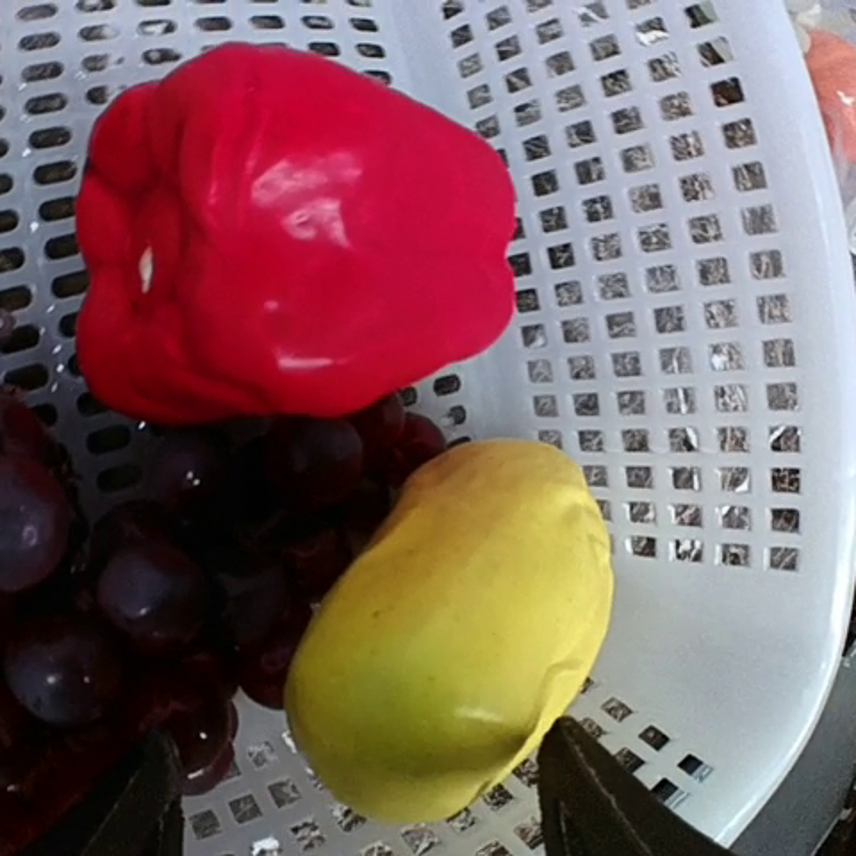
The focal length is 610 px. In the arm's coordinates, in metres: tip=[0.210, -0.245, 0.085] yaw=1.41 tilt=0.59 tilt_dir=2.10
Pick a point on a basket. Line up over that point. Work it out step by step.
Basket: pixel (678, 348)
Going straight down, the gripper lands at: (363, 754)
Error right in the picture ~ 0.094 m
Error up in the picture ~ 0.071 m
Picture right, in the arm's axes = (cos(yaw), sin(yaw)) = (cos(1.41), sin(1.41)) = (0.160, 0.987)
Picture up, in the arm's axes = (-sin(yaw), cos(yaw)) = (-0.987, 0.160)
Move = error right * picture right + error up * picture up = 0.094 * (0.160, 0.987) + 0.071 * (-0.987, 0.160) = (-0.055, 0.104) m
Target = tip + move = (0.210, -0.245) + (-0.055, 0.104) = (0.155, -0.141) m
Length of the move = sqrt((-0.055)**2 + 0.104**2) = 0.118 m
Already lined up (within 0.02 m)? 0.118 >= 0.02, so no
